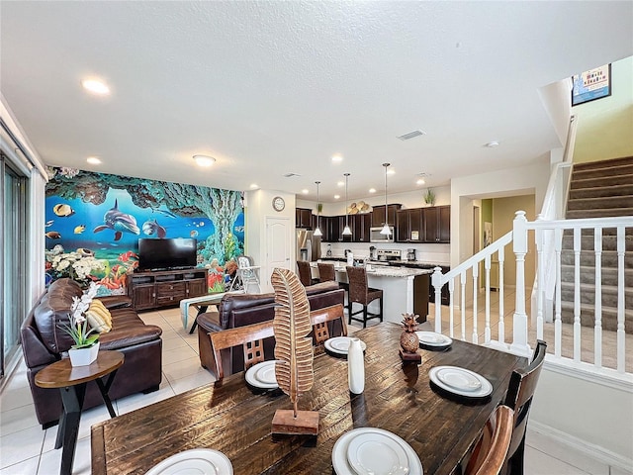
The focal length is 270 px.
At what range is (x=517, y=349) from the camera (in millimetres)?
2361

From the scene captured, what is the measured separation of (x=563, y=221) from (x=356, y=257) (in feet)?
20.2

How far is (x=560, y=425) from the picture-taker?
6.63ft

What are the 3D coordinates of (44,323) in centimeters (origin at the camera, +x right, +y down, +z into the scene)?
(-208, 65, 210)

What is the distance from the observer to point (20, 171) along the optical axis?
3.47m

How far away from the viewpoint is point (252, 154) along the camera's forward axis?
13.4 feet

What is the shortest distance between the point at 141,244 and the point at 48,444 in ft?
13.8

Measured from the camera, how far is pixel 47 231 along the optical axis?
4824mm

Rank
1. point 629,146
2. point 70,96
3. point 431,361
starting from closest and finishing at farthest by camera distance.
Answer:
point 431,361, point 70,96, point 629,146

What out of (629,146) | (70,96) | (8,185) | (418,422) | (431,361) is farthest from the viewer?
(629,146)

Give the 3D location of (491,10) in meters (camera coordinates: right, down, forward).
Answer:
(0.96, -1.25, 1.51)

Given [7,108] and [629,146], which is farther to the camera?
[629,146]

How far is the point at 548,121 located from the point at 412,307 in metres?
2.96

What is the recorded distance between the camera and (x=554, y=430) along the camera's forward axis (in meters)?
2.03

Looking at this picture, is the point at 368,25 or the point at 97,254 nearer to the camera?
the point at 368,25

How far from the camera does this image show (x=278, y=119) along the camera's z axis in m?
2.87

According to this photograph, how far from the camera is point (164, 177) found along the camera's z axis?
5594 millimetres

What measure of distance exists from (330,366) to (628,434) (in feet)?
6.72

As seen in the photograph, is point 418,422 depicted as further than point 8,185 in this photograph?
No

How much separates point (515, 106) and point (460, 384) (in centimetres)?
266

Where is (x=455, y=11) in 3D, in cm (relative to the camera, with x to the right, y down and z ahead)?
(77, -125, 152)

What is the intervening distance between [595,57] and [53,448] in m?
4.68

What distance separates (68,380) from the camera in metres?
1.68
